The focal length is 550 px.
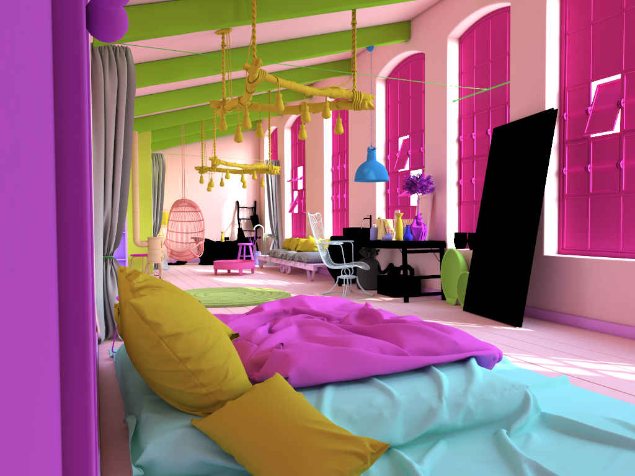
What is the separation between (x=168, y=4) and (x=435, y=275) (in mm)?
4657

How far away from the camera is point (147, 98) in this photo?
349 inches

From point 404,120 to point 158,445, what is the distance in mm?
7583

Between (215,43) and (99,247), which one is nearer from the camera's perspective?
(99,247)

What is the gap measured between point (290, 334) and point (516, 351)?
2188 millimetres

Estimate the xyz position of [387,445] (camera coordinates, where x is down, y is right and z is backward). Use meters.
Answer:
(0.78, 0.27, -2.12)

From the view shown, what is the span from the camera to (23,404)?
21 centimetres

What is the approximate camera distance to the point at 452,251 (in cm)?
714

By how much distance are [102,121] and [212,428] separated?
381cm

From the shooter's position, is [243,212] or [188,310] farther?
[243,212]

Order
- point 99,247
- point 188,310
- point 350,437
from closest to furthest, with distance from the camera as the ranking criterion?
point 350,437
point 188,310
point 99,247

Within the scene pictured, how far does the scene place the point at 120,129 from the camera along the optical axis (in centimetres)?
517

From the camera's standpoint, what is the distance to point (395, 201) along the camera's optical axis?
30.4ft

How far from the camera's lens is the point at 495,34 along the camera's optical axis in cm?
689

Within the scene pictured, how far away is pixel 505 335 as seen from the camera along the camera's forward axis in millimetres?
5135

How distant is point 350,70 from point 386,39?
6.77 ft

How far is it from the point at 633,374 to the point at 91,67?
204 inches

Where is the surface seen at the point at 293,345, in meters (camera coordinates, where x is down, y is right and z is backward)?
(0.53, -0.12, -2.87)

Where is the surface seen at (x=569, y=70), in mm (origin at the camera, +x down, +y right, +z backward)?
(-1847, 2675, -5836)

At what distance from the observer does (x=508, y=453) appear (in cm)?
244

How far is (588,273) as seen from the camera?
539cm

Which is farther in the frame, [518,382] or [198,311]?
[518,382]

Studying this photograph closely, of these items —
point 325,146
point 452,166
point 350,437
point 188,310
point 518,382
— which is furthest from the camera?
point 325,146
